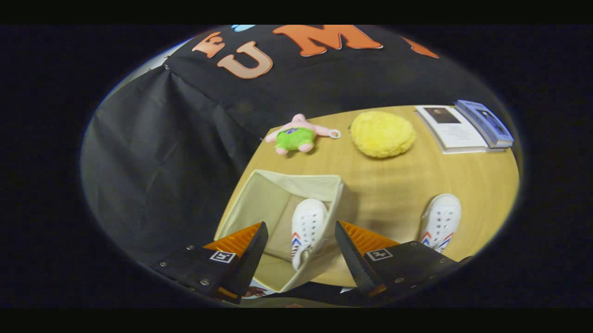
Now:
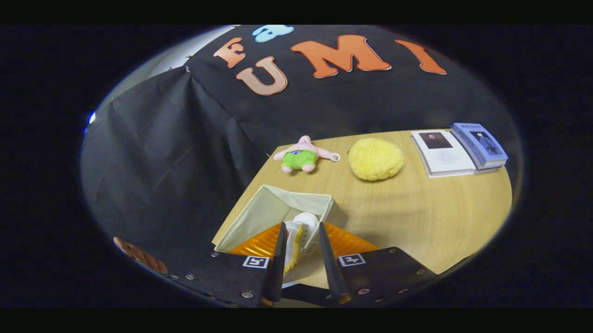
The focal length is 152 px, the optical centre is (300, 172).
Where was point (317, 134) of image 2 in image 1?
[312, 112]
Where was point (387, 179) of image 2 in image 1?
[398, 156]
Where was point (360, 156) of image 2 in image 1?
[365, 130]
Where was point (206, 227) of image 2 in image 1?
[210, 225]
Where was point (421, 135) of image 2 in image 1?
[426, 109]
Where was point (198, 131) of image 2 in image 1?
[184, 124]
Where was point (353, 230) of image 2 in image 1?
[368, 215]
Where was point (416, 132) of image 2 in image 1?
[420, 106]
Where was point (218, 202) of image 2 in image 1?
[216, 196]
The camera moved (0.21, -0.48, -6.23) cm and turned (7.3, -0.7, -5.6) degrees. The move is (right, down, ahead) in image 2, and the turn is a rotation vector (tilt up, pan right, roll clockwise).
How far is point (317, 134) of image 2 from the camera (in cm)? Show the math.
Same point in image 1: (312, 112)
Lens distortion: too large to triangulate
Depth ≈ 80.7 cm
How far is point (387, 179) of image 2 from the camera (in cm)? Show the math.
Same point in image 1: (398, 156)
Lens distortion: too large to triangulate
Depth ≈ 39.3 cm
